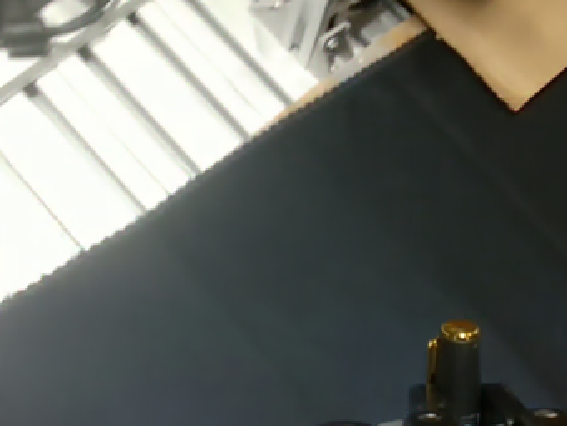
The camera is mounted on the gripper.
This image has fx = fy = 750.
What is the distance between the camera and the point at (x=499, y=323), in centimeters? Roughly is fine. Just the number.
49
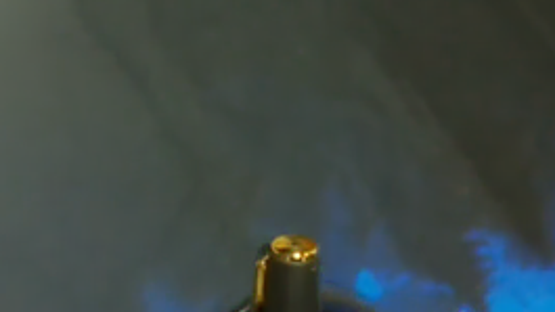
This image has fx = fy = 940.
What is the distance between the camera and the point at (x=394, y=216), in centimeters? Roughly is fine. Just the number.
49
